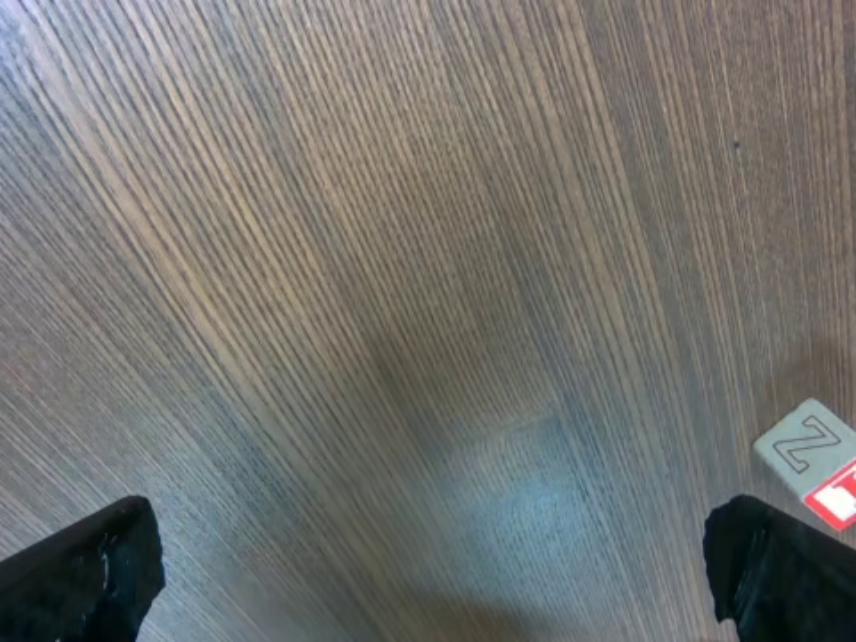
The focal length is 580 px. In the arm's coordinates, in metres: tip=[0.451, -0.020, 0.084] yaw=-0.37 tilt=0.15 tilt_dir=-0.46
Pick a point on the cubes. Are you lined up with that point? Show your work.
Cubes: pixel (851, 482)
Going straight down, the gripper lands at: (397, 292)
Error right in the picture: about 0.156 m
Error up in the picture: about -0.067 m
Picture right, in the arm's axes = (cos(yaw), sin(yaw)) = (cos(-0.37), sin(-0.37)) = (0.932, -0.362)
Picture up, in the arm's axes = (-sin(yaw), cos(yaw)) = (0.362, 0.932)
Move = error right * picture right + error up * picture up = 0.156 * (0.932, -0.362) + (-0.067) * (0.362, 0.932) = (0.121, -0.119) m
Target = tip + move = (0.451, -0.020) + (0.121, -0.119) = (0.572, -0.139) m
Distance to move = sqrt(0.121^2 + (-0.119)^2) = 0.170 m
Lined up (within 0.02 m)? 0.170 >= 0.02, so no
